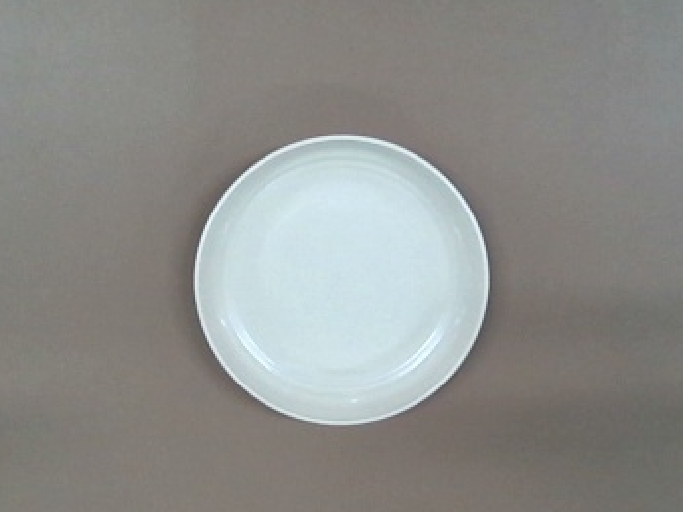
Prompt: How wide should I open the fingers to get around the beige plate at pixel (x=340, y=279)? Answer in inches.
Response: Around 7.8 in across.

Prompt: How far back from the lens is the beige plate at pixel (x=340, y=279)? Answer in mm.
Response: About 535 mm.

